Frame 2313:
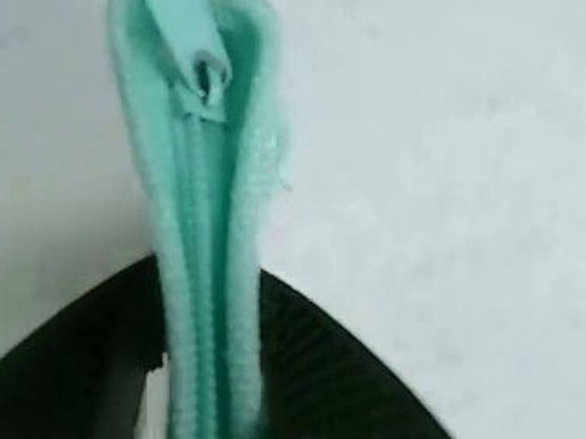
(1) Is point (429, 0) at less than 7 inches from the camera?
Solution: no
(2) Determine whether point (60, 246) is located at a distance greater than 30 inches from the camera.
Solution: no
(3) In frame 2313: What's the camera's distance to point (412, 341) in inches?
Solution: approx. 11.7 inches
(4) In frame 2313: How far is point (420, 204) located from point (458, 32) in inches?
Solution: approx. 3.2 inches
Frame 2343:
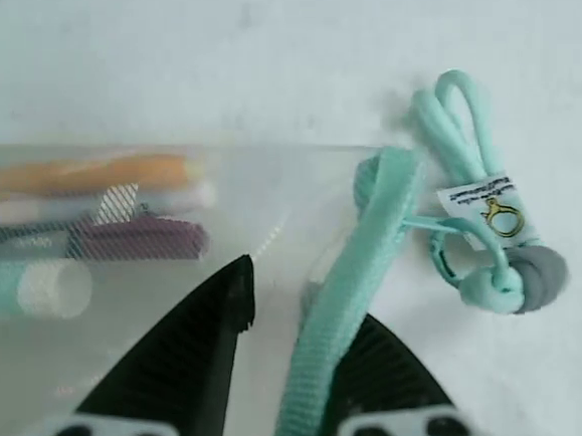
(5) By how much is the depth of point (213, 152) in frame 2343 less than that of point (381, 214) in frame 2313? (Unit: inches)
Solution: 4.9 inches
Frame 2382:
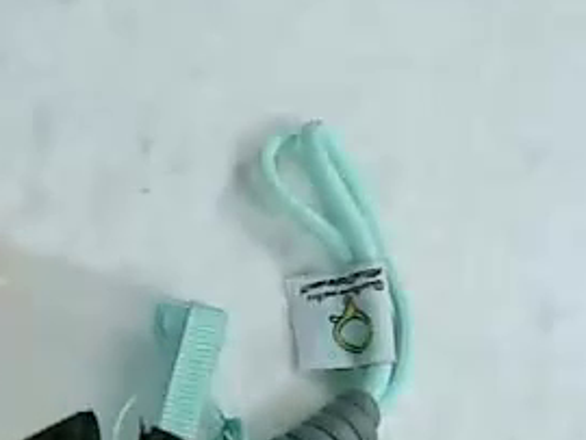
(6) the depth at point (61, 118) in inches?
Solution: approx. 11.1 inches
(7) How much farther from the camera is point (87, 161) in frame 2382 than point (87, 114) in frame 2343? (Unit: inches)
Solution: 3.8 inches
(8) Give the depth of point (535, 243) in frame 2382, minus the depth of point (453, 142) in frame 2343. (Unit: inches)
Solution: 5.3 inches
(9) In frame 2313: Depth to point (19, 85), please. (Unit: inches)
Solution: approx. 12.2 inches
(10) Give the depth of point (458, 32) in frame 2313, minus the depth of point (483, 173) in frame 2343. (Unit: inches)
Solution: 6.0 inches
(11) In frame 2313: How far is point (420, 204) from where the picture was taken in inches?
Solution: approx. 12.1 inches
